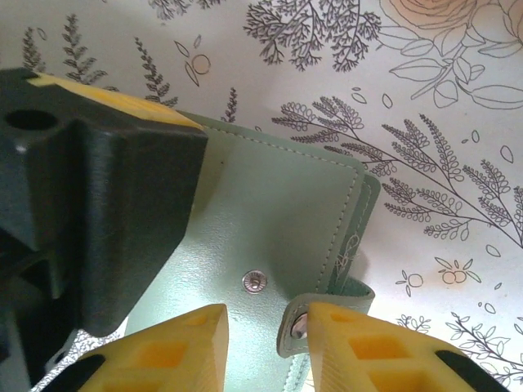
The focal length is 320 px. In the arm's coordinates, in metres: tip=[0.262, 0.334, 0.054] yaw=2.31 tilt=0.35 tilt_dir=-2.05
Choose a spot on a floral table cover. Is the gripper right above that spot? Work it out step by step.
Floral table cover: pixel (407, 86)
Going straight down, the gripper lands at: (273, 293)
Error right in the picture ≈ 0.049 m
Error up in the picture ≈ 0.072 m
Picture right, in the arm's axes = (cos(yaw), sin(yaw)) = (cos(2.31), sin(2.31)) = (-0.674, 0.739)
Picture up, in the arm's axes = (-sin(yaw), cos(yaw)) = (-0.739, -0.674)
Move = error right × picture right + error up × picture up = 0.049 × (-0.674, 0.739) + 0.072 × (-0.739, -0.674) = (-0.086, -0.012) m
New position = tip + move = (0.262, 0.334) + (-0.086, -0.012) = (0.176, 0.322) m
Distance to move = √((-0.086)² + (-0.012)²) = 0.087 m
Lined up (within 0.02 m)? 0.087 ≥ 0.02, so no
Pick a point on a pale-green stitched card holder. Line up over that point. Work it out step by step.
Pale-green stitched card holder: pixel (282, 206)
Going straight down, the gripper lands at: (273, 293)
Error right in the picture ≈ 0.004 m
Error up in the picture ≈ 0.031 m
Picture right, in the arm's axes = (cos(yaw), sin(yaw)) = (cos(2.31), sin(2.31)) = (-0.674, 0.739)
Picture up, in the arm's axes = (-sin(yaw), cos(yaw)) = (-0.739, -0.674)
Move = error right × picture right + error up × picture up = 0.004 × (-0.674, 0.739) + 0.031 × (-0.739, -0.674) = (-0.026, -0.018) m
New position = tip + move = (0.262, 0.334) + (-0.026, -0.018) = (0.236, 0.316) m
Distance to move = √((-0.026)² + (-0.018)²) = 0.032 m
Lined up before moving (within 0.02 m)? 0.032 ≥ 0.02, so no
